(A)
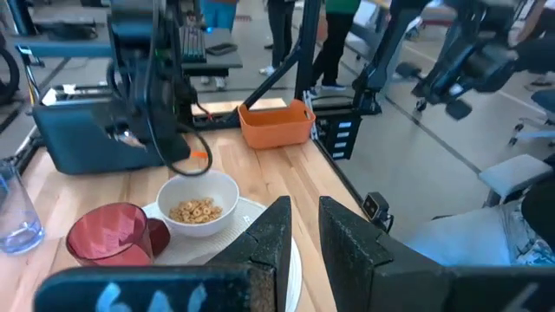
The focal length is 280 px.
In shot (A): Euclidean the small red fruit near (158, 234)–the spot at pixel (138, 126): 21.2 cm
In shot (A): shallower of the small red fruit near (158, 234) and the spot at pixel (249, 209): the small red fruit near (158, 234)
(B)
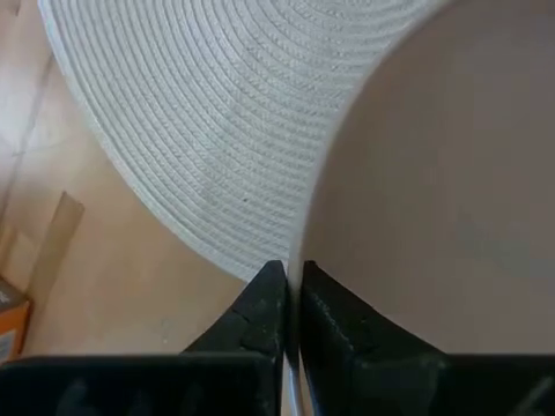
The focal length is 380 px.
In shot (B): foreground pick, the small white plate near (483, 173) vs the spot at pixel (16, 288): the small white plate near (483, 173)
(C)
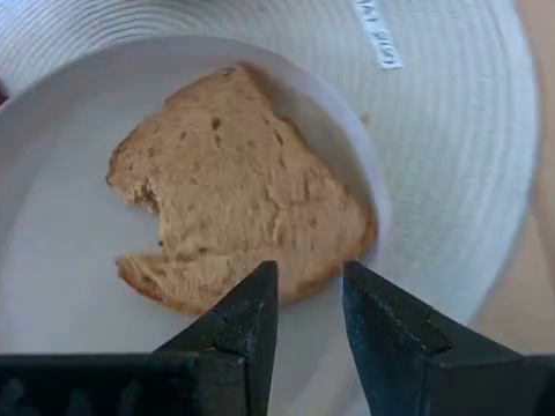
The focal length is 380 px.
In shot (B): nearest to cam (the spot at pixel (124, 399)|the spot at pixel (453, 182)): the spot at pixel (124, 399)
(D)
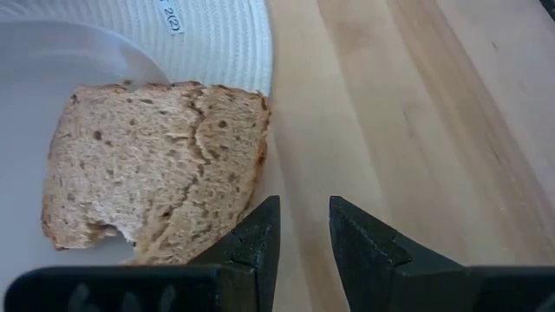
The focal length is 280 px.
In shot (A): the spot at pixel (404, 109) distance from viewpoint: 311.6 cm
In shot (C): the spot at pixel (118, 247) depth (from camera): 15.2 cm
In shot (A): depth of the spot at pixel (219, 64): 113.7 cm
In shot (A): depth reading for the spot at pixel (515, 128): 287.9 cm
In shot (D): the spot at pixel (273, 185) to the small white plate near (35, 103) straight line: 13.8 cm
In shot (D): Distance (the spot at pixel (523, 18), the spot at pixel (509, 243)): 14.6 cm
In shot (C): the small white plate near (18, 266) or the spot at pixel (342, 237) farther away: the small white plate near (18, 266)
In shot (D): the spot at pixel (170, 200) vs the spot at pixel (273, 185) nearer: the spot at pixel (170, 200)
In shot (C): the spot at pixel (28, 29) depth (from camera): 21.8 cm
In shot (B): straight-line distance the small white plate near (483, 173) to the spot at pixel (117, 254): 20.9 cm
